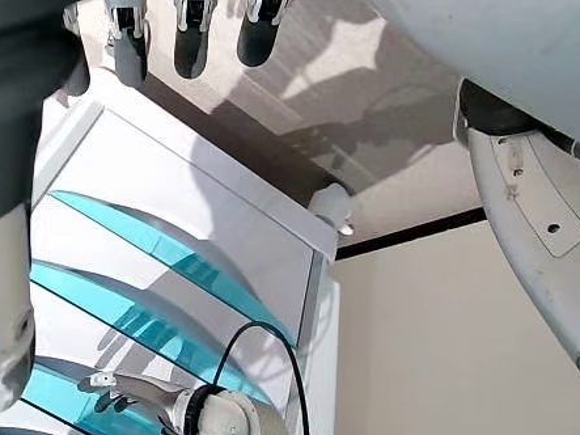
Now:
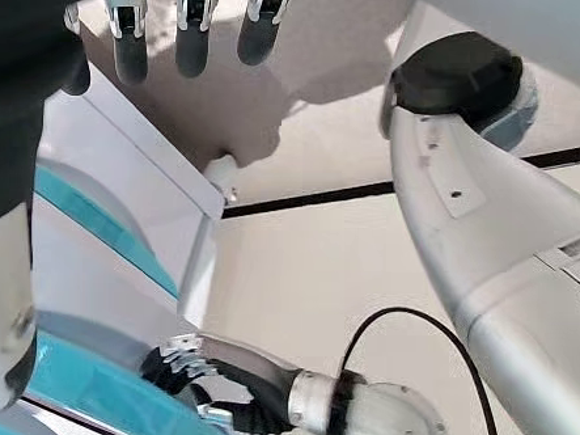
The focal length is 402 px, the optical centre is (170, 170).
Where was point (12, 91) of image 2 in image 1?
on the gripper
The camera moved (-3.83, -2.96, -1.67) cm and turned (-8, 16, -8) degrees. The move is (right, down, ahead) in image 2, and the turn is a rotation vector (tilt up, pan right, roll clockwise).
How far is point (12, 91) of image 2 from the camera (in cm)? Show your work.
Same point in image 1: it moves with the camera, so can't triangulate
Depth by eye ≈ 5.4 cm
